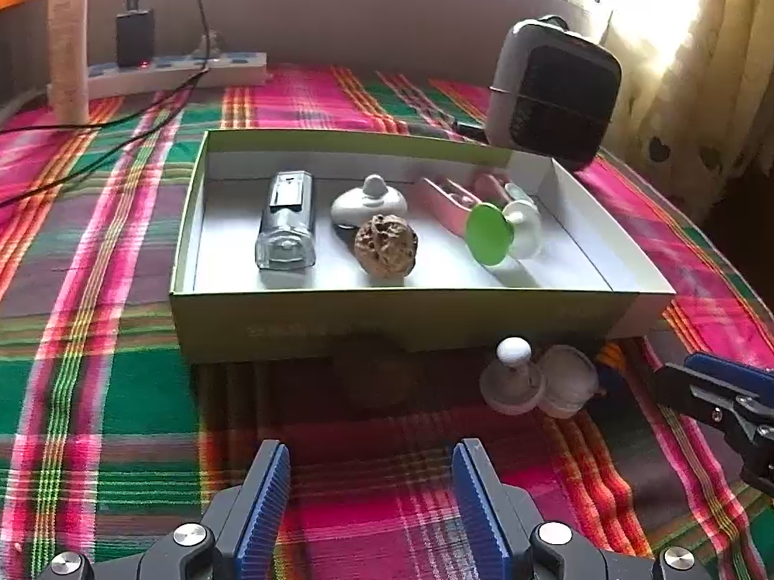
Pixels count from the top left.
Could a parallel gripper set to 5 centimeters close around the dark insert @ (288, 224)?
Yes
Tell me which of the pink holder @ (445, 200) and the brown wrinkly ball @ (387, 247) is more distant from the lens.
The pink holder
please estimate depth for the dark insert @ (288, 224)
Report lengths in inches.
Approximately 7.3 inches
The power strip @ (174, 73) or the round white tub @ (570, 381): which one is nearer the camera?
The round white tub
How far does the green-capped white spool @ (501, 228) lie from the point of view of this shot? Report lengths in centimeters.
Approximately 20.8 centimeters
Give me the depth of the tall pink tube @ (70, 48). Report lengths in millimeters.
Approximately 236 millimeters
